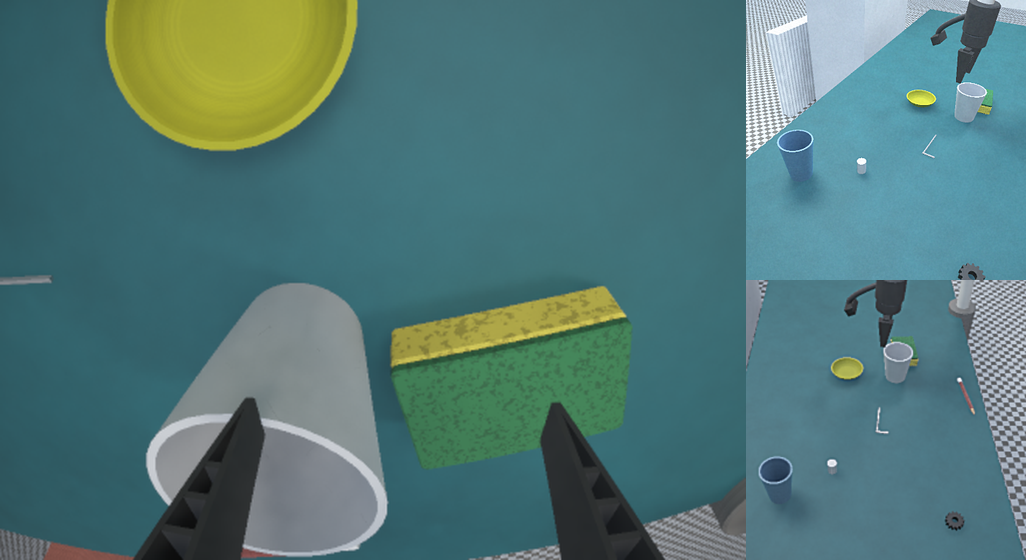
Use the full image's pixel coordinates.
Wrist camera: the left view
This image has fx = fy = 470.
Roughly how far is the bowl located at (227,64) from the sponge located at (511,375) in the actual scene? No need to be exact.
It's about 6 inches.
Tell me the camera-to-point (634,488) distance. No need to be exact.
It's roughly 11 inches from the lens.
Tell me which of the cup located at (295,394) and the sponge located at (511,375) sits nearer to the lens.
The cup, I think.
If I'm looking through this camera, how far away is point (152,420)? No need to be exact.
Point (152,420) sits about 10 inches away.
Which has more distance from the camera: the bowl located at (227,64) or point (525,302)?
Point (525,302) is farther.
